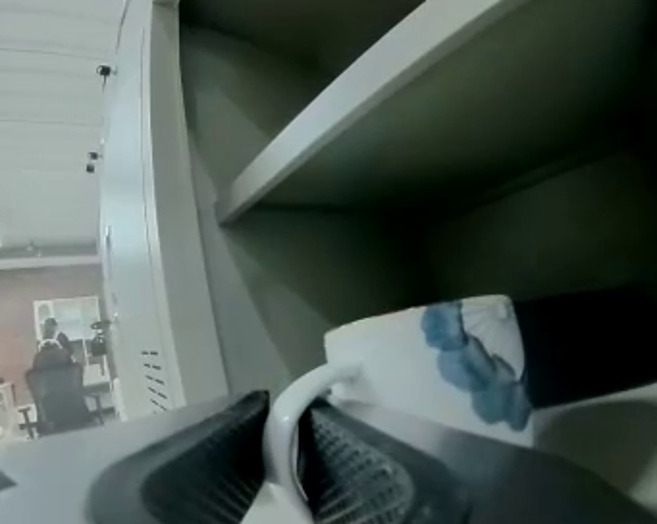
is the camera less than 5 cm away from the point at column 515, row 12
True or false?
false
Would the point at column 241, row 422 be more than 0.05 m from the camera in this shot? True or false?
true
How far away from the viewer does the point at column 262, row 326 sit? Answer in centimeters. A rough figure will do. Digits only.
22
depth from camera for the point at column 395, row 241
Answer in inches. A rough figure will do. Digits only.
15
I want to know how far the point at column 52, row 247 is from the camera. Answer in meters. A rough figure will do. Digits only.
3.24
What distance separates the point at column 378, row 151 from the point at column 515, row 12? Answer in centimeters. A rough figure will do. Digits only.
10
